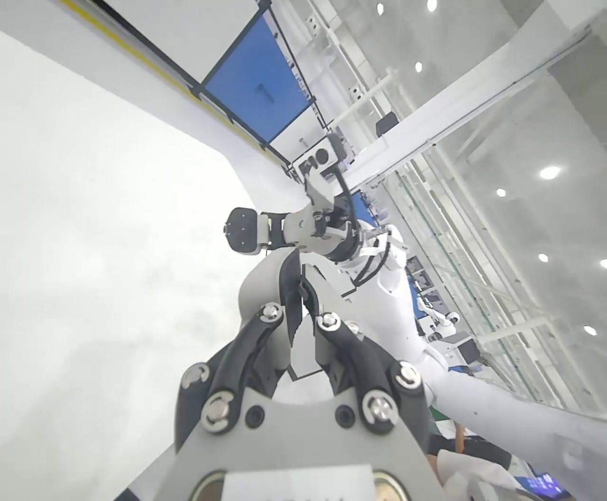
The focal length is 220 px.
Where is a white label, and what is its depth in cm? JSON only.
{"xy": [329, 482], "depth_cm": 4.9}
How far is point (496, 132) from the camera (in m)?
2.66
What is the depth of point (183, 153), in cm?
50.2
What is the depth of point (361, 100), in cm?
362.7
